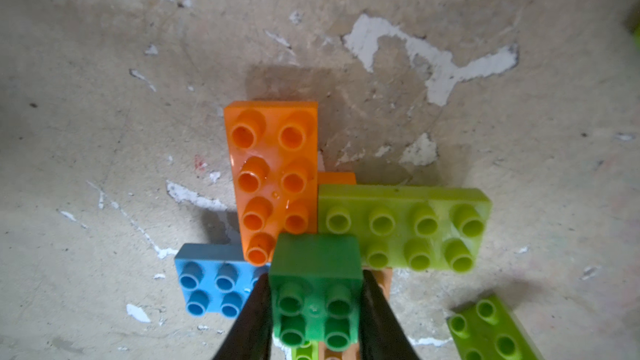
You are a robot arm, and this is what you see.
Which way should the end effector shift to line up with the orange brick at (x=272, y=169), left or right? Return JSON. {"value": "left"}
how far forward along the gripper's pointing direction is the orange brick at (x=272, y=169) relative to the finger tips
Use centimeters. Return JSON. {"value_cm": 1.2}
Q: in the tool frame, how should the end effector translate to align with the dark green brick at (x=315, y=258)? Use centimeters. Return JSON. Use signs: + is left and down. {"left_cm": -0.1, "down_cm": -1.8}
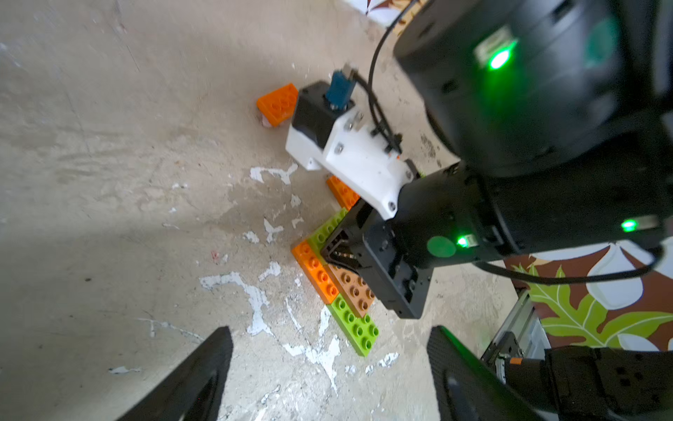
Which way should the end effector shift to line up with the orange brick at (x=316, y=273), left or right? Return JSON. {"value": "left"}
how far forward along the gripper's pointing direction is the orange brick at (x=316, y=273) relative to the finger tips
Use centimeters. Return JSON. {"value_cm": 12.2}
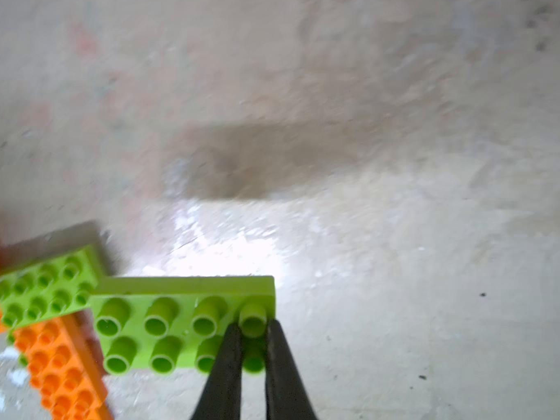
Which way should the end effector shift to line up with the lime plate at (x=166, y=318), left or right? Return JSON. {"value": "left"}
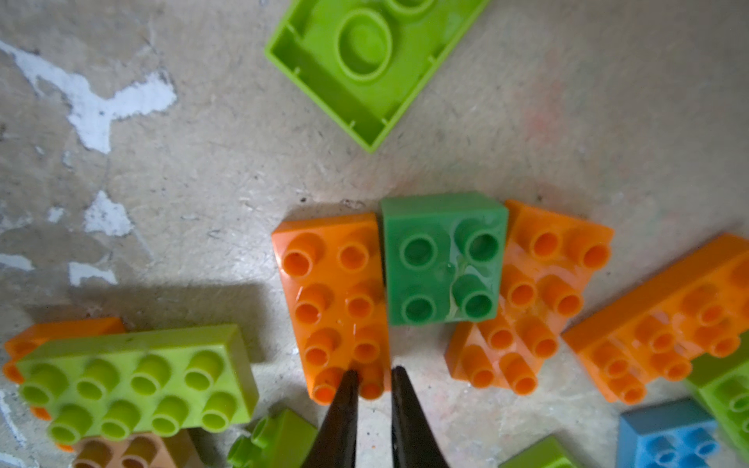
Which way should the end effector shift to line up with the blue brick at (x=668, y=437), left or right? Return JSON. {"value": "right"}
